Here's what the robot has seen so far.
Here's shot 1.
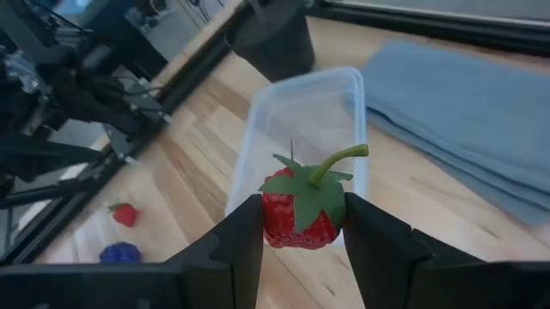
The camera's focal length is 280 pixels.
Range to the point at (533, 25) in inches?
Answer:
The camera is separated from the point at (533, 25) by 11.0 inches.
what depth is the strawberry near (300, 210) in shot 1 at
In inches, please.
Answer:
From the lens, the strawberry near (300, 210) in shot 1 is about 3.6 inches away.
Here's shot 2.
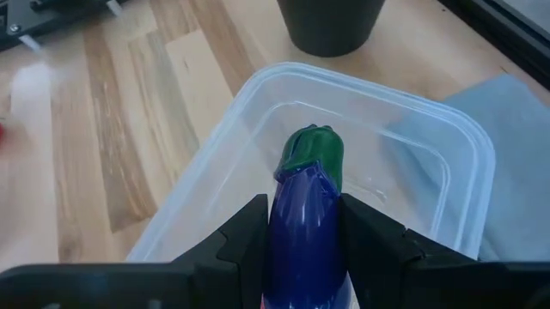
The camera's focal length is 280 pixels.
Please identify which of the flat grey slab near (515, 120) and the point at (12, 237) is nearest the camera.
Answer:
Comparing the flat grey slab near (515, 120) and the point at (12, 237), the smaller distance from the camera belongs to the flat grey slab near (515, 120).
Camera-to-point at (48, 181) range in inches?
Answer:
Seen from the camera, the point at (48, 181) lies at a depth of 9.7 inches.
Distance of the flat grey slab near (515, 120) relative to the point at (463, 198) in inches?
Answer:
The segment joining the point at (463, 198) and the flat grey slab near (515, 120) has a length of 5.0 inches.
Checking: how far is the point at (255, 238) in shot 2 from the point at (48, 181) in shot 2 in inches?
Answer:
The point at (255, 238) in shot 2 and the point at (48, 181) in shot 2 sit about 10.3 inches from each other.
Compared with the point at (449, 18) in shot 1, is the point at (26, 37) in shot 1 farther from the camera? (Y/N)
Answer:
Y
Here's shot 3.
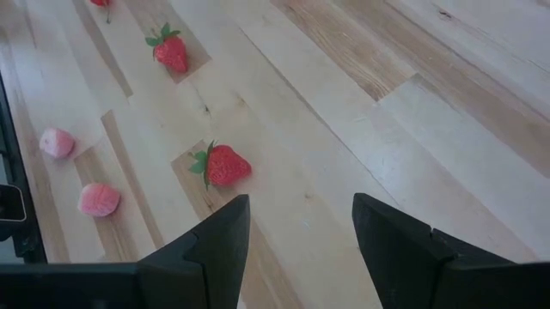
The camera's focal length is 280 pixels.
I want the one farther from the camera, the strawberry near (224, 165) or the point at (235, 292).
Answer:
Of the strawberry near (224, 165) and the point at (235, 292), the one with the larger depth is the strawberry near (224, 165).
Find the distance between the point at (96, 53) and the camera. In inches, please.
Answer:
The point at (96, 53) is at a depth of 13.2 inches.
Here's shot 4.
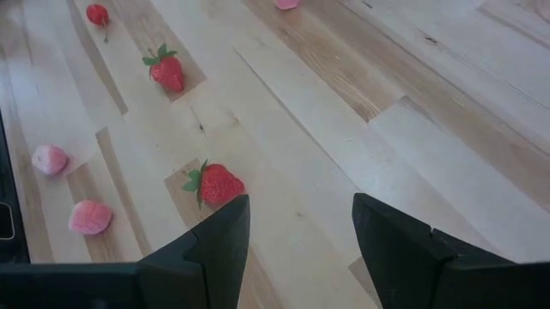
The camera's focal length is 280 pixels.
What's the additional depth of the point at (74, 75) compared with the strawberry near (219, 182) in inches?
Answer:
The front-to-back separation from the strawberry near (219, 182) back to the point at (74, 75) is 4.8 inches.
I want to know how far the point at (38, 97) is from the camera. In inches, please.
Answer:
Along the camera's viewing axis, the point at (38, 97) is 13.5 inches out.
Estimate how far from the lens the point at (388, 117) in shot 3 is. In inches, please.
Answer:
The depth of the point at (388, 117) in shot 3 is 8.9 inches.
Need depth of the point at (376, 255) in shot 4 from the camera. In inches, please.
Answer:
Measured from the camera, the point at (376, 255) in shot 4 is 3.4 inches away.
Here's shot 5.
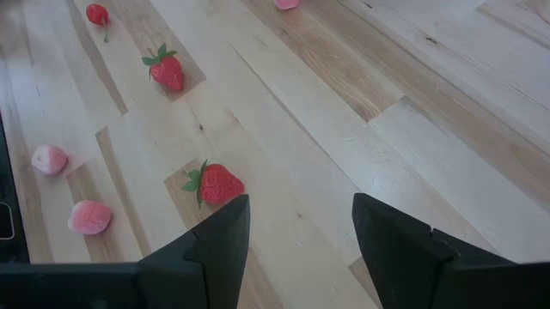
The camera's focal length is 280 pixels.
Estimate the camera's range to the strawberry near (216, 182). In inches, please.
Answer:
Measured from the camera, the strawberry near (216, 182) is 8.7 inches away.
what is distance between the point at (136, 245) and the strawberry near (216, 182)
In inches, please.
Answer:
The straight-line distance between the point at (136, 245) and the strawberry near (216, 182) is 3.7 inches.
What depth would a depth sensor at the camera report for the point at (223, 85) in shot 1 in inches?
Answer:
The distance from the camera to the point at (223, 85) in shot 1 comes out to 20.4 inches.
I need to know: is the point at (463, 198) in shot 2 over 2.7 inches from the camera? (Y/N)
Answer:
Y
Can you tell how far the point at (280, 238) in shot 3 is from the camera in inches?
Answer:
The z-distance from the camera to the point at (280, 238) in shot 3 is 8.4 inches.
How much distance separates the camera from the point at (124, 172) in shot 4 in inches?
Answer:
The estimated depth of the point at (124, 172) in shot 4 from the camera is 10.7 inches.
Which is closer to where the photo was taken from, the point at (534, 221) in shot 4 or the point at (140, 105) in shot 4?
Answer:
Comparing the point at (534, 221) in shot 4 with the point at (140, 105) in shot 4, the nearer to the camera is the point at (534, 221) in shot 4.
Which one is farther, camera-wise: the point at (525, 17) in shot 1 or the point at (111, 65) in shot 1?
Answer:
Comparing the point at (111, 65) in shot 1 and the point at (525, 17) in shot 1, the more distant object is the point at (111, 65) in shot 1.
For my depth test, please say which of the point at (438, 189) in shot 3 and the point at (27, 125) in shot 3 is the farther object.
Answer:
Of the point at (438, 189) in shot 3 and the point at (27, 125) in shot 3, the one sitting further away is the point at (27, 125) in shot 3.
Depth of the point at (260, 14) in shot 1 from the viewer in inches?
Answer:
The z-distance from the camera to the point at (260, 14) in shot 1 is 14.7 inches.
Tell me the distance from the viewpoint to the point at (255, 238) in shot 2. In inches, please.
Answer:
The z-distance from the camera to the point at (255, 238) in shot 2 is 3.0 inches.
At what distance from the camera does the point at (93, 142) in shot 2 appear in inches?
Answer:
The image puts the point at (93, 142) in shot 2 at a depth of 10.2 inches.
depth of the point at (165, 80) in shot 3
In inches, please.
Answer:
Measured from the camera, the point at (165, 80) in shot 3 is 11.6 inches away.
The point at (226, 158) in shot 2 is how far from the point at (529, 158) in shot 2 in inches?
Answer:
The point at (529, 158) in shot 2 and the point at (226, 158) in shot 2 are 7.7 inches apart.
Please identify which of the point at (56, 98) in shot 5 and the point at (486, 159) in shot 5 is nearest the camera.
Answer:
Looking at the point at (56, 98) in shot 5 and the point at (486, 159) in shot 5, the camera sits closer to the point at (486, 159) in shot 5.
